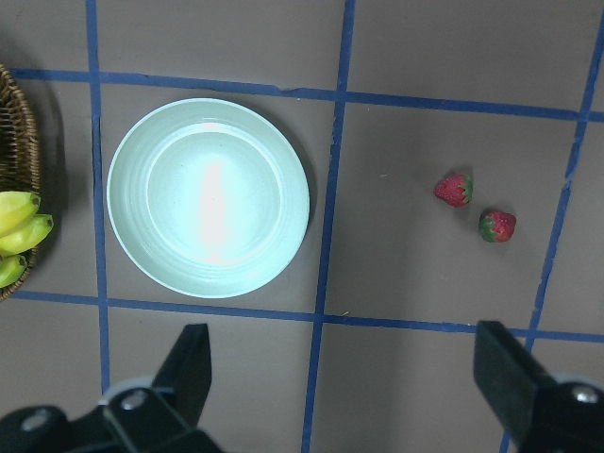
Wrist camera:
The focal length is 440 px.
Work out how far the point at (346,321) is from the camera's viewpoint. [inches] 19.4
How far back from the lens is the point at (318,321)? [inches] 19.4
Tell me if the point at (517,111) is beyond 35 inches from the camera. Write 1 for yes and 0 for no. 0
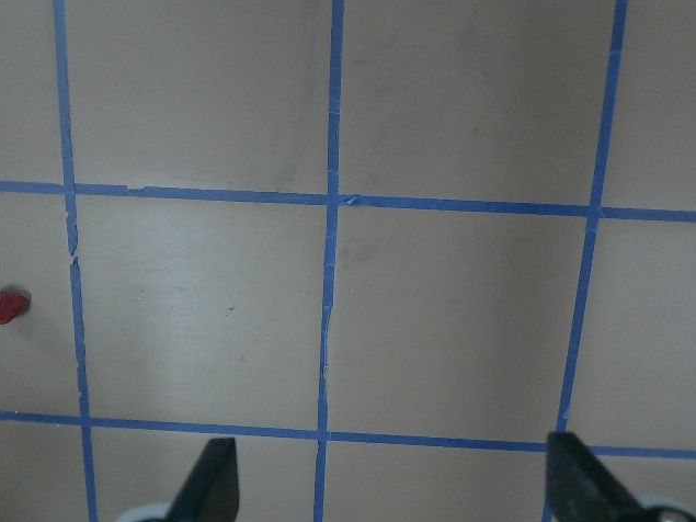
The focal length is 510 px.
Work out how far the point at (653,304) is from the camera's viewpoint. [inches] 18.7
How far back from the lens is the point at (528,109)? [inches] 17.5
Tell me if the point at (426,394) is beyond 10 inches from the camera. Write 1 for yes and 0 for no. 1
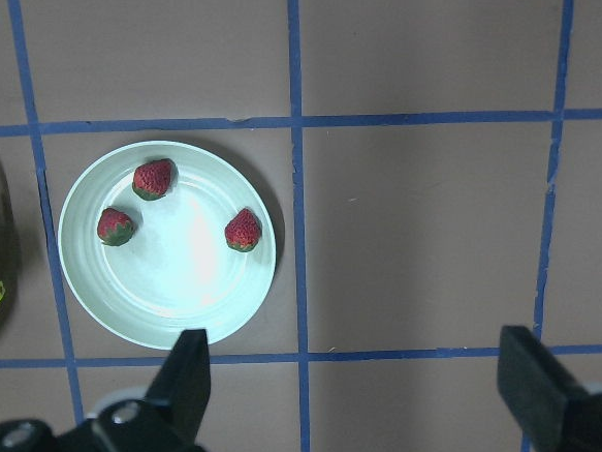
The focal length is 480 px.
Work out how far the point at (474,57) is from the camera's viewpoint. [inches] 16.6
How far back from the lens is the point at (223,168)? [inches] 17.0
Tell me if the point at (343,107) is beyond 7 inches from the camera. Write 1 for yes and 0 for no. 1
